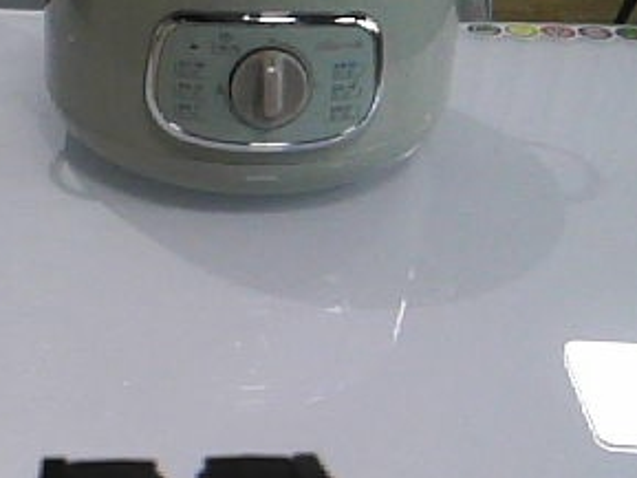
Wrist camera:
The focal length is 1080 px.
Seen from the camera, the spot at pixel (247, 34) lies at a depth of 0.537 m.
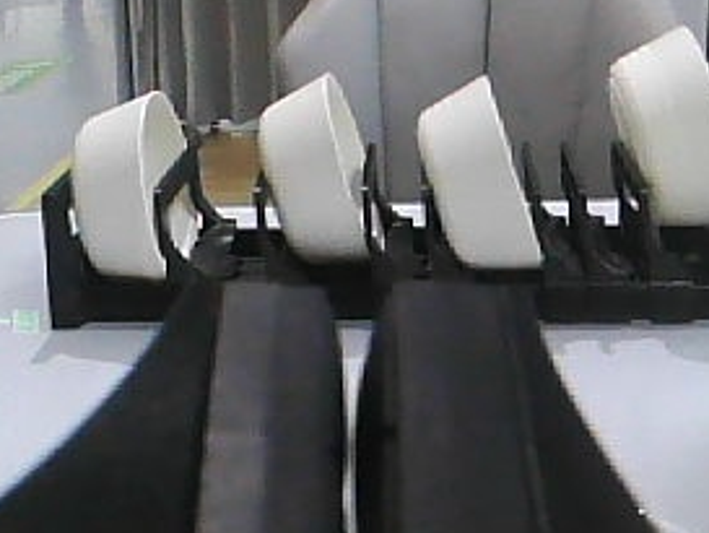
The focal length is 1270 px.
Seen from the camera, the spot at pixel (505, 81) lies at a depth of 1.540 m.
